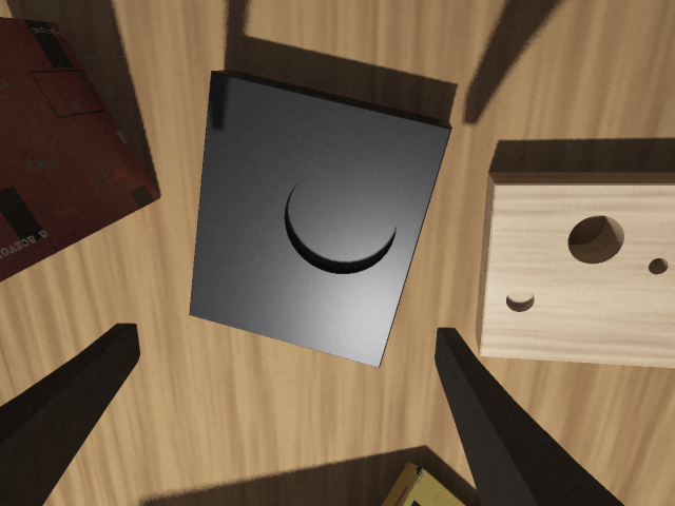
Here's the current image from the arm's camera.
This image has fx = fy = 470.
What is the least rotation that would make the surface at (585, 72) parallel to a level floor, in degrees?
0 deg.
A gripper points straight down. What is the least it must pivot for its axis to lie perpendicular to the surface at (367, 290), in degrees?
0 deg.
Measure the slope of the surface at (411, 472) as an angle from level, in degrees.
90 deg.
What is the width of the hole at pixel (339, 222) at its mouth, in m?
0.04 m.
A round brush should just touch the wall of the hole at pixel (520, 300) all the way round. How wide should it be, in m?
0.01 m.
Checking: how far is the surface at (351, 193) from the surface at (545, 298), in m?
0.07 m.
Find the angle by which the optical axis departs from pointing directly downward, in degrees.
24 deg.
